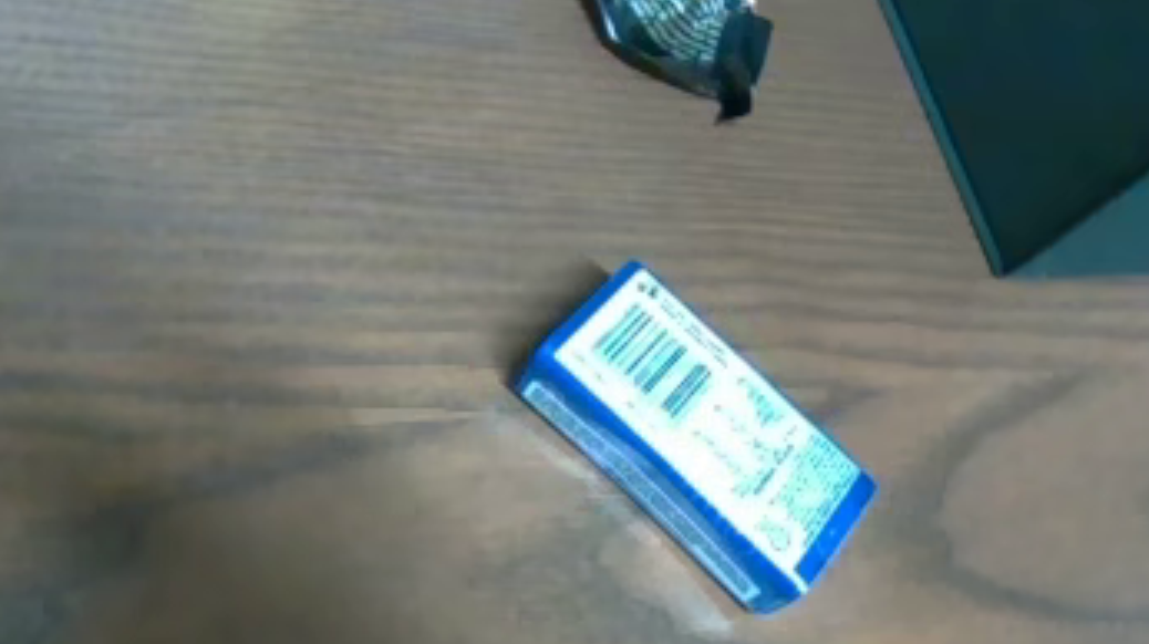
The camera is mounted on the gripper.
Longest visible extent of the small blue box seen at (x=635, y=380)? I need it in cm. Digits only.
7.6
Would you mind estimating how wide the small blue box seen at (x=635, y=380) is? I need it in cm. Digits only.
3.9
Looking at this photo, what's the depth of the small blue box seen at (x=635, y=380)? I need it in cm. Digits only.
23.0
